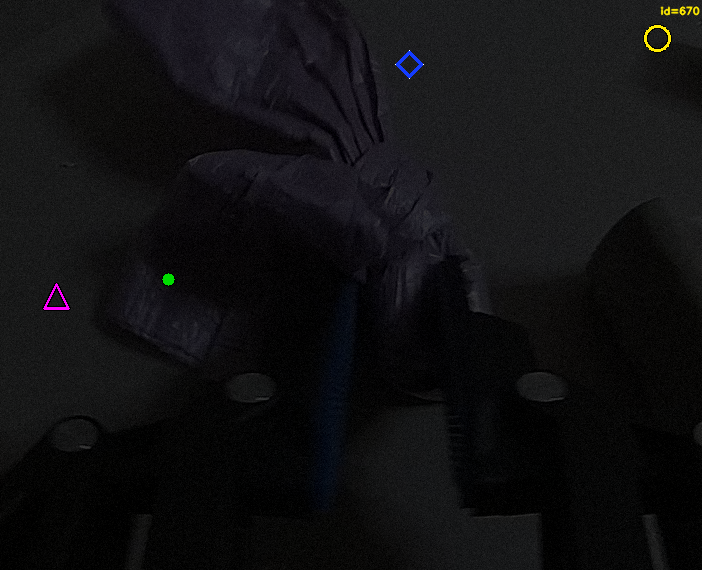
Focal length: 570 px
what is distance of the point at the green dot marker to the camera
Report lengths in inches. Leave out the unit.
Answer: 5.1
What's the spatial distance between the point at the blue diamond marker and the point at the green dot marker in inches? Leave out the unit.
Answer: 3.9
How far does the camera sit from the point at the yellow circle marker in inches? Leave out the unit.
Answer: 7.0
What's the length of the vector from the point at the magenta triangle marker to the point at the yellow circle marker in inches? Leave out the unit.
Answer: 8.6
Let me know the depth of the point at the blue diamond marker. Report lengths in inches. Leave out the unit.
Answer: 6.6
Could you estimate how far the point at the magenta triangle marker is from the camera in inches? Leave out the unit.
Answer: 5.3
